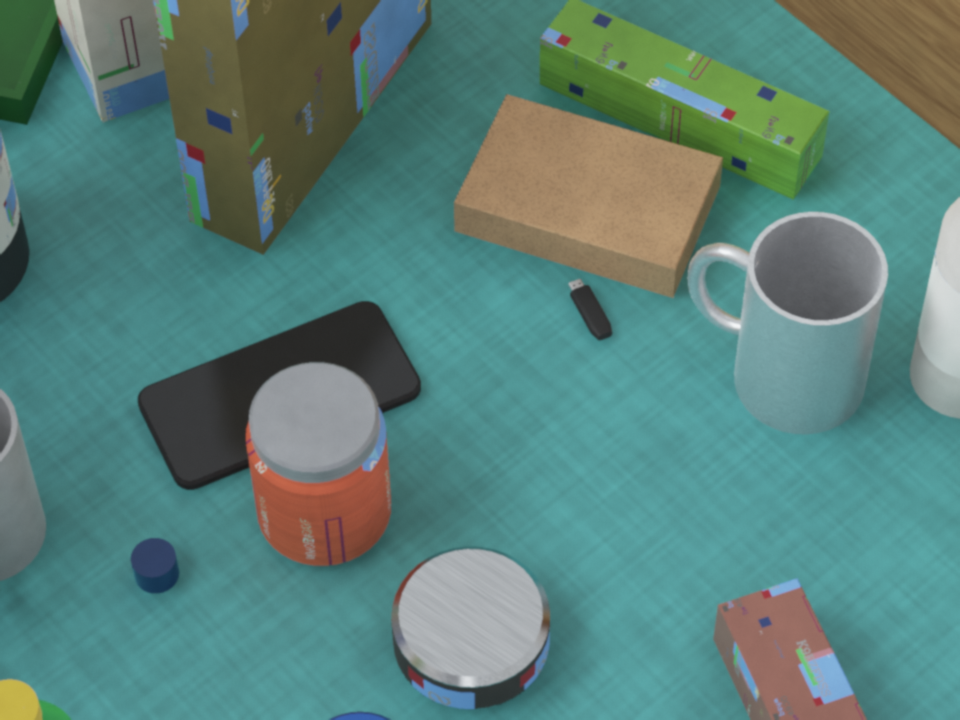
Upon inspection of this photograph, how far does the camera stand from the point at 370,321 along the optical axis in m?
1.58

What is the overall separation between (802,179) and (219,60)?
1.233ft

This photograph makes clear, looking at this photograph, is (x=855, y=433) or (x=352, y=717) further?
(x=855, y=433)

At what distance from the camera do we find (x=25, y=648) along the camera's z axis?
1.48 metres

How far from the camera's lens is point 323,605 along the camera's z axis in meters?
1.49

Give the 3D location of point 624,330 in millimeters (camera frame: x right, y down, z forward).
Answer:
(85, -17, 1587)

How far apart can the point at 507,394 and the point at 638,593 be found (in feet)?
0.49

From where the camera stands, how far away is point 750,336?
1.50m

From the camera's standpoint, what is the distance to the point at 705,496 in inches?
60.02

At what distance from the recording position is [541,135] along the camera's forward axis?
5.348ft

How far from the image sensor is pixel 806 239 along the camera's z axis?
4.964 ft

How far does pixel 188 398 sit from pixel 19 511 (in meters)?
0.14

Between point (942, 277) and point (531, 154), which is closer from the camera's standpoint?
point (942, 277)

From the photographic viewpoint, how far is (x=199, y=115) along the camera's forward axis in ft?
5.03

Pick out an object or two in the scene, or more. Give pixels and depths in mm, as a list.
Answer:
- phone (227, 384): 1559 mm
- mug (787, 349): 1481 mm

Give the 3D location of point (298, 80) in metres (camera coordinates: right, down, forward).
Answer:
(-0.104, -0.161, 1.557)

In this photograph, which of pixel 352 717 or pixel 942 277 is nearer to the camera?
pixel 352 717

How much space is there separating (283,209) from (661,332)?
0.780 ft
